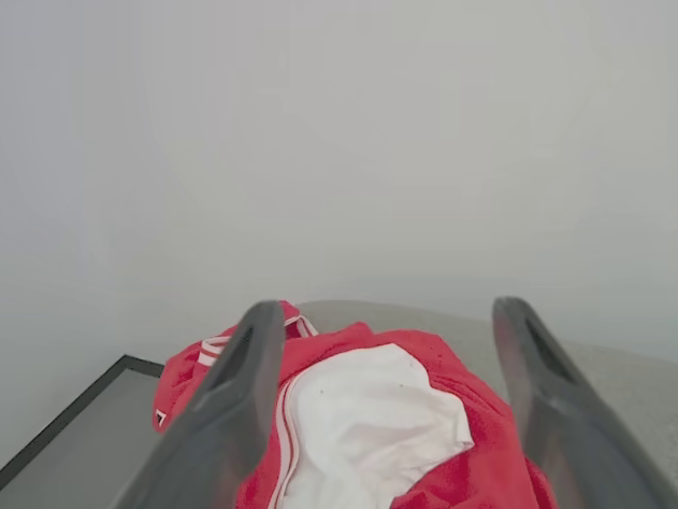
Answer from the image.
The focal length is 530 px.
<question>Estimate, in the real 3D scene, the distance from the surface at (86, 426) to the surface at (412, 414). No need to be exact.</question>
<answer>0.67m</answer>
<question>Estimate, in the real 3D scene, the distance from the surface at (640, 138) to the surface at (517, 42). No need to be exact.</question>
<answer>0.15m</answer>
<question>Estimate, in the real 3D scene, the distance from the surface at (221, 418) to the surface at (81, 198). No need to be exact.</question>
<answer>0.79m</answer>
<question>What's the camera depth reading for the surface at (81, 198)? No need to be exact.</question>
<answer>0.78m</answer>
